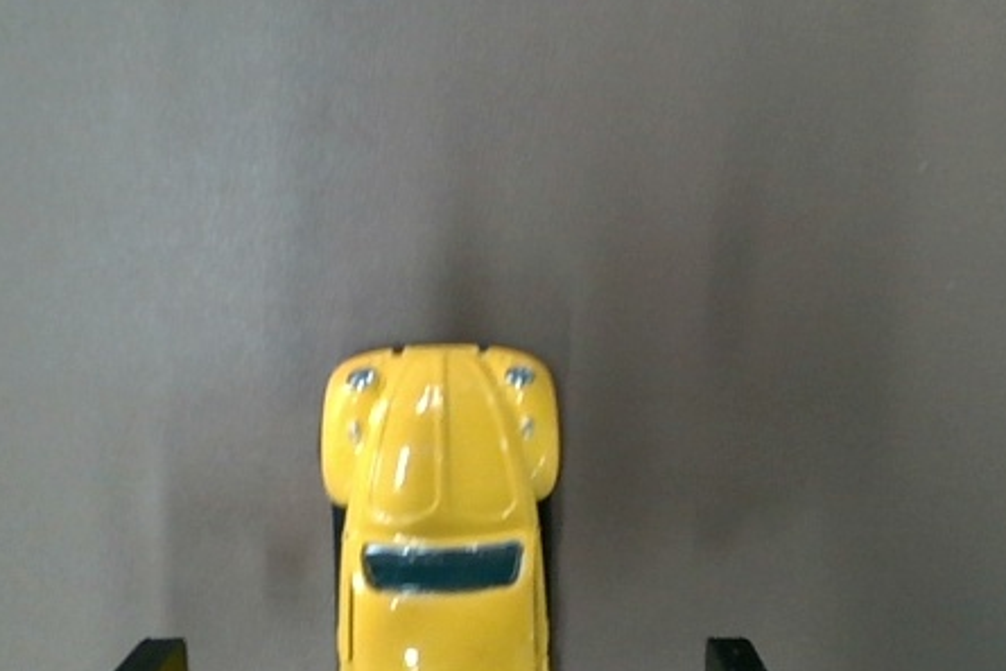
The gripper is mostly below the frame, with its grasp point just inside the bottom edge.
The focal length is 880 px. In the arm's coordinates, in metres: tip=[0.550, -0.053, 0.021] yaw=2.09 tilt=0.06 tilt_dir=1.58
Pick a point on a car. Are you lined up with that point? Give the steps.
Car: pixel (444, 586)
Going straight down, the gripper lands at: (449, 654)
Error right in the image ≈ -0.001 m
Error up in the image ≈ 0.014 m
Image right, in the arm's axes = (cos(yaw), sin(yaw)) = (cos(2.09), sin(2.09)) = (-0.496, 0.868)
Image up, in the arm's axes = (-sin(yaw), cos(yaw)) = (-0.868, -0.496)
Move = error right × image right + error up × image up = -0.001 × (-0.496, 0.868) + 0.014 × (-0.868, -0.496) = (-0.012, -0.008) m
Target = tip + move = (0.550, -0.053) + (-0.012, -0.008) = (0.538, -0.061) m
Distance to move = √((-0.012)² + (-0.008)²) = 0.014 m
Lined up (within 0.02 m)? 0.014 < 0.02, so yes
